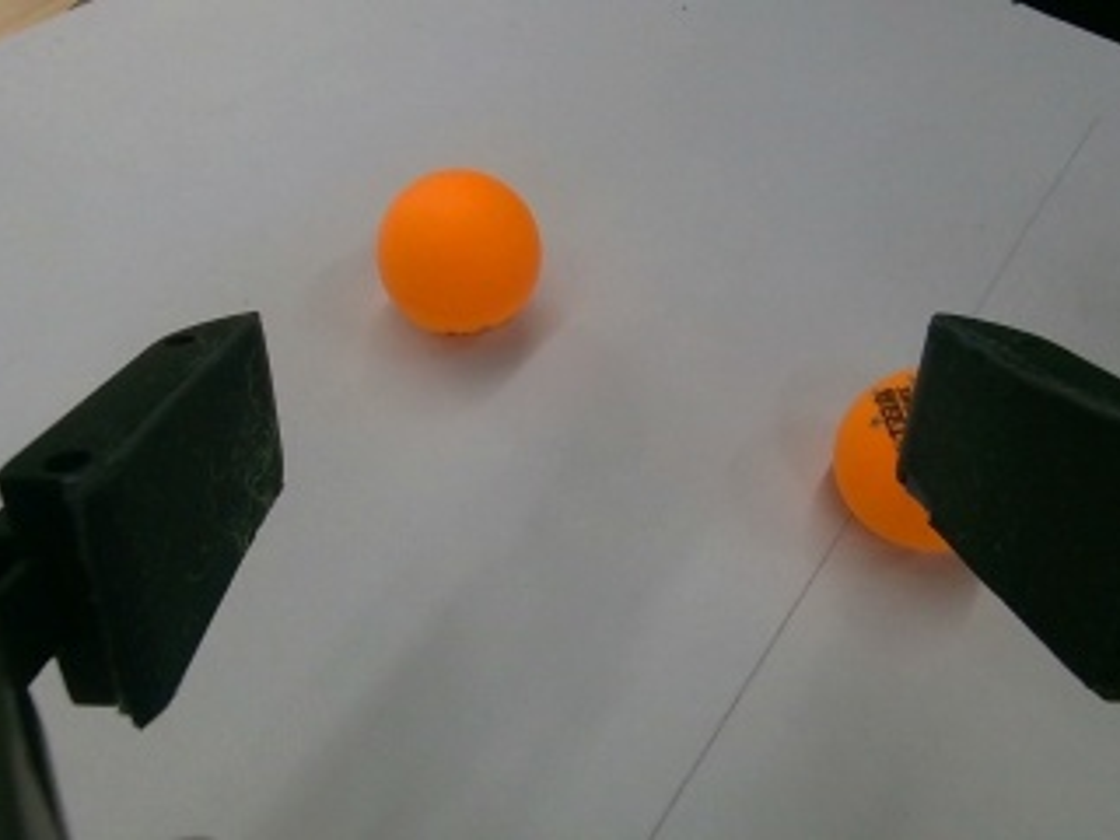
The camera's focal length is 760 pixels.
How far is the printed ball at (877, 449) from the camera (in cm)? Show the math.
Physical size: about 3.4 cm
Edges: (867, 390), (895, 545)
Size in the image = sqrt((895 - 867)^2 + (545 - 390)^2) = 158 px
Distance from the camera = focal length * physical size / size in the image = 760 * 3.4 / 158 = 16.4 cm
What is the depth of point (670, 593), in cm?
16.5
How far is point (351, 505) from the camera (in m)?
0.169
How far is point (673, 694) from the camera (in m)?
0.153
